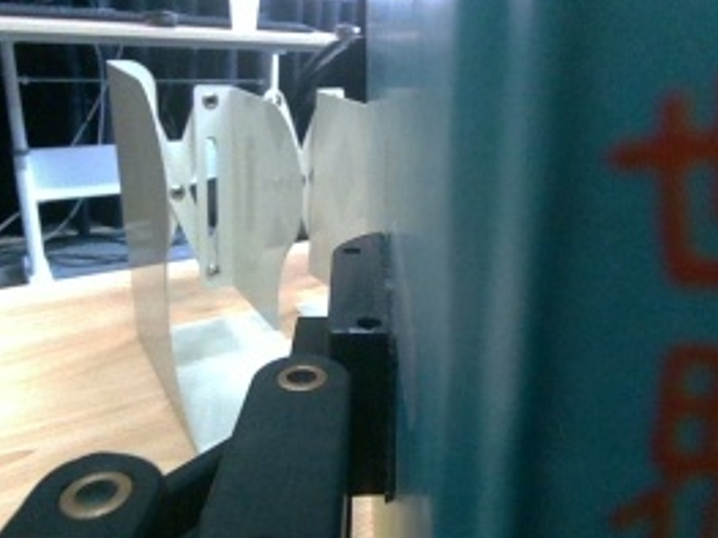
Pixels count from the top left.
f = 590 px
Question: Quick one: depth of the surface at (47, 293)? (Unit: metres)
Answer: 0.425 m

Question: Find which of the surface at (367, 411) and the surface at (23, 61) lies farther from the camera.
Answer: The surface at (23, 61)

Question: In terms of depth, which comes first from the camera: the surface at (167, 77) or the surface at (217, 348)?
Answer: The surface at (217, 348)

Question: Check: the surface at (290, 159) nearer than 0.15 m to camera?
Answer: No

Question: What's the depth to the surface at (249, 465)? (Unit: metres)
Answer: 0.065 m

Question: Any idea how far the surface at (367, 411) is from the surface at (23, 61)? (Unit: metres)
Answer: 1.886 m

